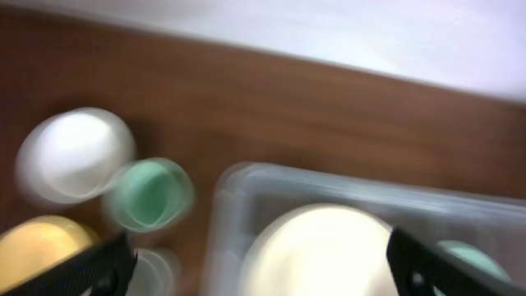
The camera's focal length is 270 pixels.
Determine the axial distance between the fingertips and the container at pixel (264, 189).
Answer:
25.5 cm
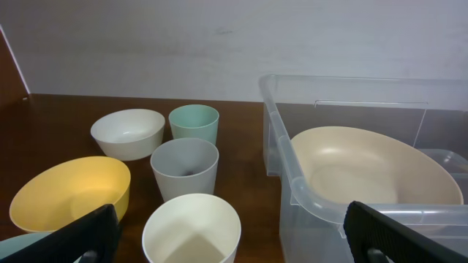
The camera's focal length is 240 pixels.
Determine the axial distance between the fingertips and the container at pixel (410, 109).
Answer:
30.5 cm
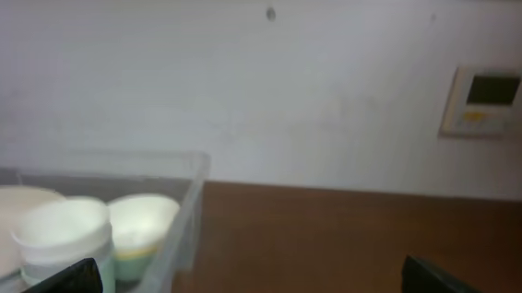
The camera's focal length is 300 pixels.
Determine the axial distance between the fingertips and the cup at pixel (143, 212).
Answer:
27.8 cm
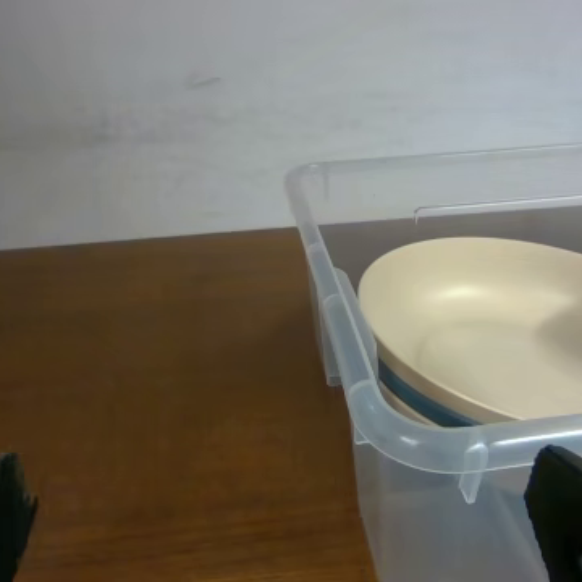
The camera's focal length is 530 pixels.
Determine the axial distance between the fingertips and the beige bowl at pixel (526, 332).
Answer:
24.8 cm
